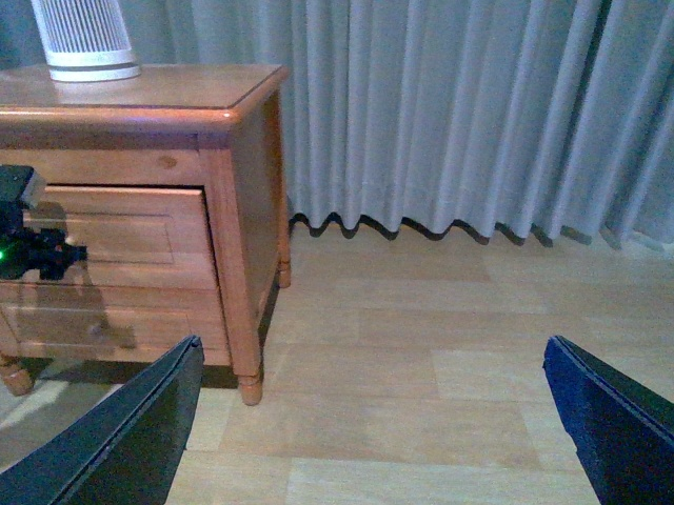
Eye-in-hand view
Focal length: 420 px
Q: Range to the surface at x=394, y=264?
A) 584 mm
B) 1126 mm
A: B)
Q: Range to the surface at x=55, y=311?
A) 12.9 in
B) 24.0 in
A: B)
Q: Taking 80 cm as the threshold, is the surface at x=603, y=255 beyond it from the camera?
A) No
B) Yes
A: B)
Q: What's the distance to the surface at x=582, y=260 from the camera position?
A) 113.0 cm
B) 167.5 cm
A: A)
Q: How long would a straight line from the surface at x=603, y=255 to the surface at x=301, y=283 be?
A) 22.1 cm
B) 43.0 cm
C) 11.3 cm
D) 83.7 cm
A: D)
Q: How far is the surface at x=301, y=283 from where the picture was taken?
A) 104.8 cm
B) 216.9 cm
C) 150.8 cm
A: A)
